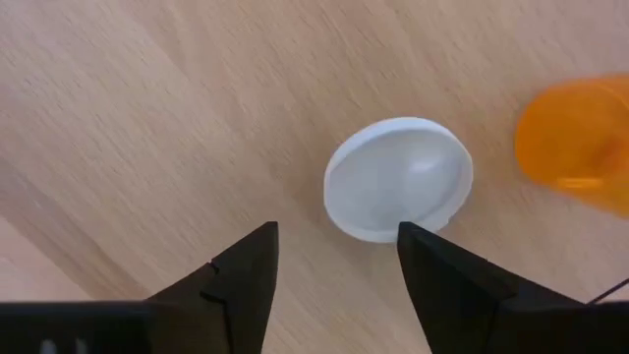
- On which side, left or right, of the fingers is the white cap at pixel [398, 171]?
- right
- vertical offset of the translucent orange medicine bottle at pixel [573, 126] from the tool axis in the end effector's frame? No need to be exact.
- 38 millimetres up
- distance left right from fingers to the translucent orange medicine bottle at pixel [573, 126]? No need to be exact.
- 66 millimetres to the right
